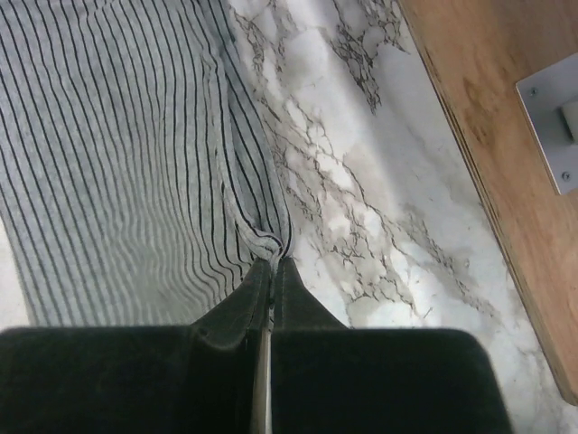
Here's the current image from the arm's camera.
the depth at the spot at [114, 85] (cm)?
Depth: 22.4 centimetres.
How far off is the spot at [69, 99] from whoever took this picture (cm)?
I'd estimate 21.8 centimetres.
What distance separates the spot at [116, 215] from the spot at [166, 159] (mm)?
They're about 48 millimetres apart.
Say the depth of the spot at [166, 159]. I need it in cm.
Its depth is about 22.7 centimetres.
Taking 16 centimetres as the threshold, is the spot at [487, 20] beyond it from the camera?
yes
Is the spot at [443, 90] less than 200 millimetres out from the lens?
no
